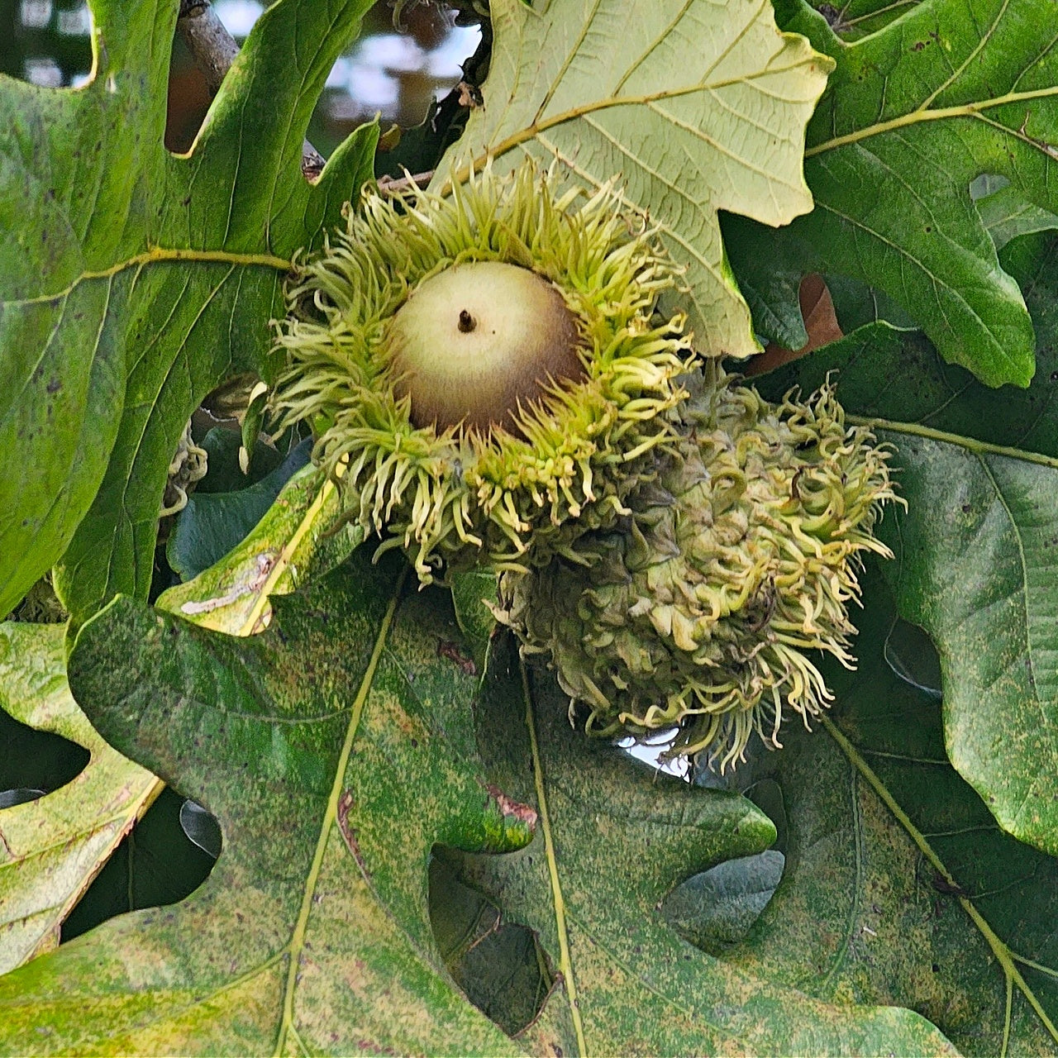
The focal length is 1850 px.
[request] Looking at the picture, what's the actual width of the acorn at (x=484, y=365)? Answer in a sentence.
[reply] The real width of the acorn at (x=484, y=365) is roughly 5 cm.
